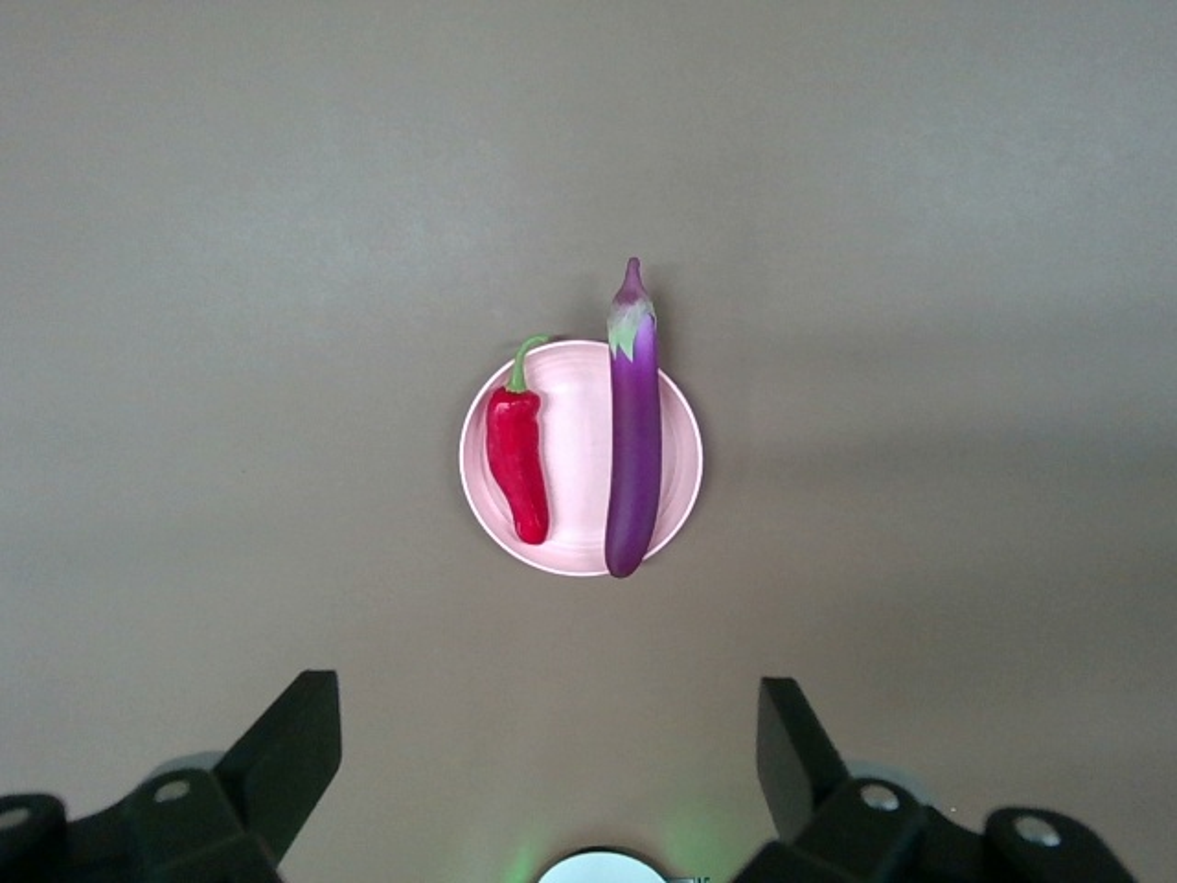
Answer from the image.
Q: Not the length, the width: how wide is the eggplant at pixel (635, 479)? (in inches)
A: Something like 1.3 inches.
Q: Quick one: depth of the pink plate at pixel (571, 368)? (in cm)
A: The pink plate at pixel (571, 368) sits about 58.5 centimetres away.
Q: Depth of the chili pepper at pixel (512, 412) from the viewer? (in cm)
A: The depth is 55.6 centimetres.
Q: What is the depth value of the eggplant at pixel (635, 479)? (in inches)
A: Its depth is about 21.3 inches.
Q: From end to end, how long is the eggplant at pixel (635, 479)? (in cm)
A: I'd say 24.5 centimetres.
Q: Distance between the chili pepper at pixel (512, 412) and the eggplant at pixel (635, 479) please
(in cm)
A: Straight line: 10.9 centimetres.
